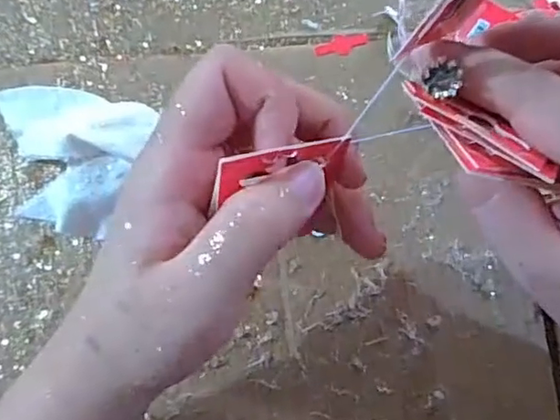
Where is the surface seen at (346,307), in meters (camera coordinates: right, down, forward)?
(0.037, 0.053, 0.297)

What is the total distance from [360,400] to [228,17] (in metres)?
0.221

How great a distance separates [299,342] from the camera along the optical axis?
0.968 feet

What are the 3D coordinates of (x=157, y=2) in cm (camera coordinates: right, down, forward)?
(-6.4, -11.3, 32.7)

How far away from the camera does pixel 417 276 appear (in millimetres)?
301

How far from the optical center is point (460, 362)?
295mm

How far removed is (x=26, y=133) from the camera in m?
0.308

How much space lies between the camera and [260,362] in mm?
293

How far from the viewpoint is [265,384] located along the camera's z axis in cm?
29.2

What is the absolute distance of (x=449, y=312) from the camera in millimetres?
297

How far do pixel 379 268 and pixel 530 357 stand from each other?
98mm

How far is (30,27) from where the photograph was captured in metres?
0.323

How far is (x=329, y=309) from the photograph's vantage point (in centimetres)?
29.7

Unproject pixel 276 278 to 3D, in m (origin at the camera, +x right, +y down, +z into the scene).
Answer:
(0.000, 0.037, 0.300)
